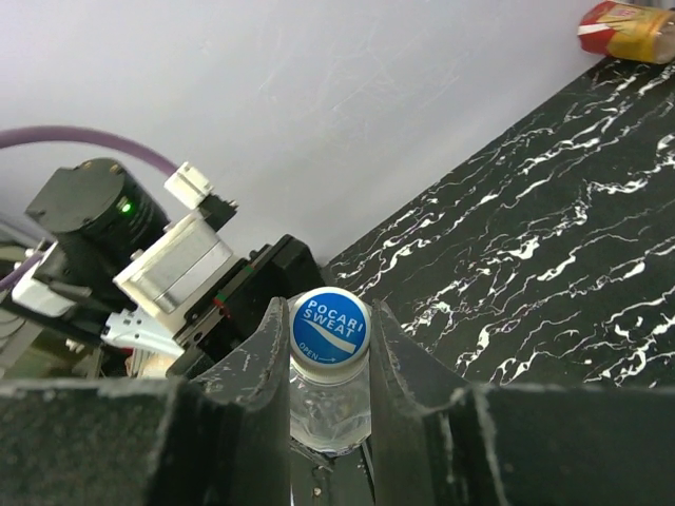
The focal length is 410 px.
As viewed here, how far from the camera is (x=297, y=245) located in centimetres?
25.3

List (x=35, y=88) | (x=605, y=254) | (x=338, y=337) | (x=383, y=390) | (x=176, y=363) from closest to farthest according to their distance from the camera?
(x=383, y=390), (x=338, y=337), (x=176, y=363), (x=605, y=254), (x=35, y=88)

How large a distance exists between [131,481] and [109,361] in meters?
3.101

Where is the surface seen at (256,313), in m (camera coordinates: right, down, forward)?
(-0.052, 0.034, 0.254)

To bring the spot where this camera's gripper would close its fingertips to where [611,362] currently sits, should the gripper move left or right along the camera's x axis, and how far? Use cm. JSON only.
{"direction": "right", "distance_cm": 28.9}

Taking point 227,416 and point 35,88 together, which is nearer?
point 227,416

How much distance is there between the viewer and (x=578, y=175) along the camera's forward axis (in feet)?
1.916

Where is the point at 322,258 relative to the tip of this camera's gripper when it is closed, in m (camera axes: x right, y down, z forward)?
(-0.039, -0.017, 0.710)

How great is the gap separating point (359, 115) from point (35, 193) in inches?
21.21

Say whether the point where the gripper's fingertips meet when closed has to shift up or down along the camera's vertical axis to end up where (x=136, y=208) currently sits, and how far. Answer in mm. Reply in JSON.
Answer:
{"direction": "up", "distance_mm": 48}

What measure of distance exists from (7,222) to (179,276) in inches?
26.63

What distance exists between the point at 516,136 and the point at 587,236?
0.248 m

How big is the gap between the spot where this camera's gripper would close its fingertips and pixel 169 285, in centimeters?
8.5

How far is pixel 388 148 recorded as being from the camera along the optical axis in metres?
0.740

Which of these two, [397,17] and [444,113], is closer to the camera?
[397,17]

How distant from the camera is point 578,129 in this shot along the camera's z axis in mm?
628

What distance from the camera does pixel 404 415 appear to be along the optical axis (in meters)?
0.061

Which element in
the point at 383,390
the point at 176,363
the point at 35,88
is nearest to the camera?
the point at 383,390

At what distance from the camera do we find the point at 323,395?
152 millimetres

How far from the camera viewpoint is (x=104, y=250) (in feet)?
0.782

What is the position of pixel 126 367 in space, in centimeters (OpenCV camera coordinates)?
(-137.6, 70.2, 261.4)

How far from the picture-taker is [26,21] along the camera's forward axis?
0.526 meters

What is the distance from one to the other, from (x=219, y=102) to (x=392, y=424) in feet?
2.139

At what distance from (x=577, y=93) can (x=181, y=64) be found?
621mm

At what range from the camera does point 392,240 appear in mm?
740

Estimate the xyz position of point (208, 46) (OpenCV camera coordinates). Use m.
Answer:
(-0.190, -0.301, 0.585)

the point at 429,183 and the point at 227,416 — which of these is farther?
the point at 429,183
